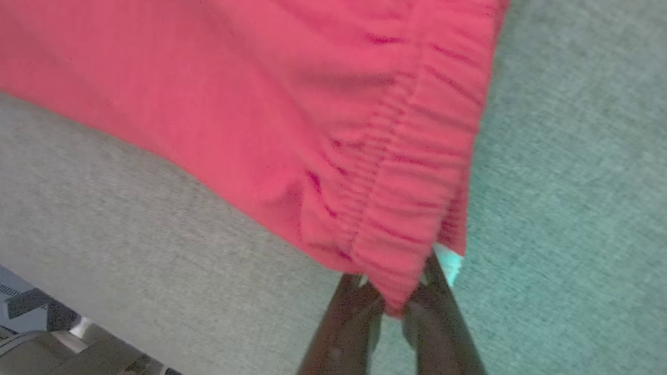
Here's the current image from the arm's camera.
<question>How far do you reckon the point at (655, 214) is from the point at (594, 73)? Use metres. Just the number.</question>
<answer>0.042</answer>
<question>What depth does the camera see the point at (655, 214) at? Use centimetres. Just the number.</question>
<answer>9.0</answer>
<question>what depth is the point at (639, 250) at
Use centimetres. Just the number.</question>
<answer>9.3</answer>
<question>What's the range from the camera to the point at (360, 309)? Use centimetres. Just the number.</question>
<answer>7.6</answer>
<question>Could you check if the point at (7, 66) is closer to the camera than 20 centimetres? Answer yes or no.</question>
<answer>Yes.</answer>
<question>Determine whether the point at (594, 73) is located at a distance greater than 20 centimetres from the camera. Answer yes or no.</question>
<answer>No.</answer>
